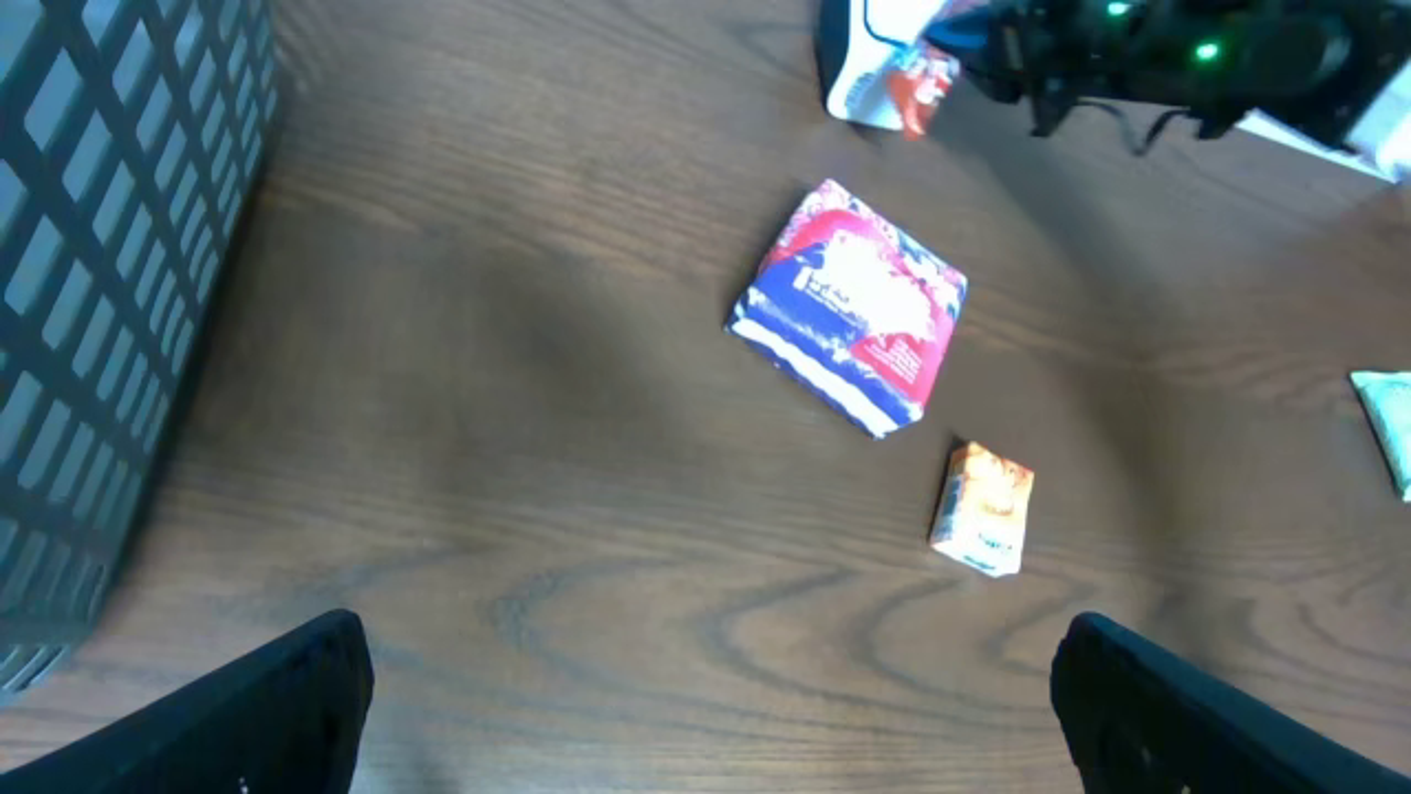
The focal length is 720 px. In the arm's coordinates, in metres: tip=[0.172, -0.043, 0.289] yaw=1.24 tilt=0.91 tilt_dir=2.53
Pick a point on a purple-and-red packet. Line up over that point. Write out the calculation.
Purple-and-red packet: at (849, 301)
Spot straight below the gripper: (495, 687)
Offset right in the image ≈ 0.189 m
Offset up in the image ≈ 0.236 m
Image right, in the arm's axes = (cos(yaw), sin(yaw)) = (cos(1.24), sin(1.24)) = (0.325, 0.946)
Image up, in the arm's axes = (-sin(yaw), cos(yaw)) = (-0.946, 0.325)
Move = offset right · image right + offset up · image up = 0.189 · (0.325, 0.946) + 0.236 · (-0.946, 0.325) = (-0.162, 0.255) m
Goal = tip + move = (0.172, -0.043) + (-0.162, 0.255) = (0.010, 0.212) m
Length of the move = √((-0.162)² + 0.255²) = 0.302 m
Already lined up (within 0.02 m)? 0.302 ≥ 0.02, so no
